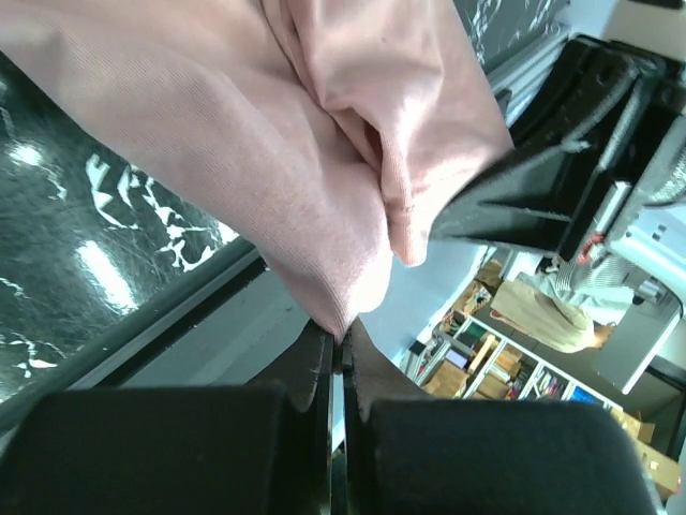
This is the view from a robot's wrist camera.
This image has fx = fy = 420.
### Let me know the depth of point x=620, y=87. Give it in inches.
7.0 in

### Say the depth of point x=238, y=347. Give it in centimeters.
30.8 cm

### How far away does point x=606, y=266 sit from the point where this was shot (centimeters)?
125.8 cm

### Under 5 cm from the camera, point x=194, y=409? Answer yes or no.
Yes

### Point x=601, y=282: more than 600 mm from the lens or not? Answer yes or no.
Yes

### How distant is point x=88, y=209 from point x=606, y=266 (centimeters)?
141.3 cm

